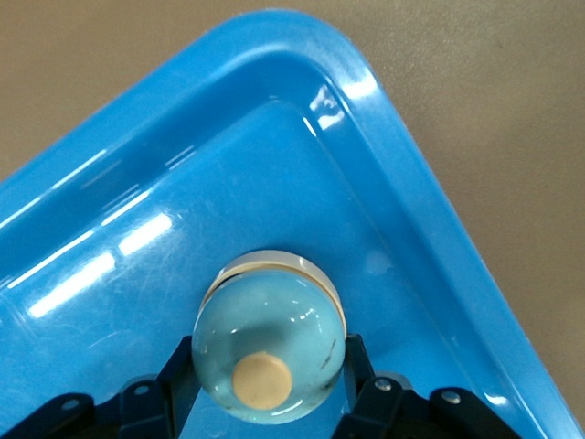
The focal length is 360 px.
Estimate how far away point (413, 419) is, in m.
0.103
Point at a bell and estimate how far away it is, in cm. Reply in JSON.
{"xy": [271, 352], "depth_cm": 12.0}
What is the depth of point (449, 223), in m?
0.122
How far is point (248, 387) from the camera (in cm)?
11.9
